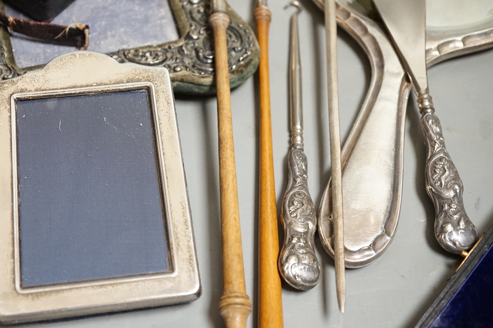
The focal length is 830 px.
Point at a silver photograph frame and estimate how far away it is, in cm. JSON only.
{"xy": [170, 183], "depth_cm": 46.6}
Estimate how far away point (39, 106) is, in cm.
49.1
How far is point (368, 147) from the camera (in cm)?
50.0
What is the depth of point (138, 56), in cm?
52.2
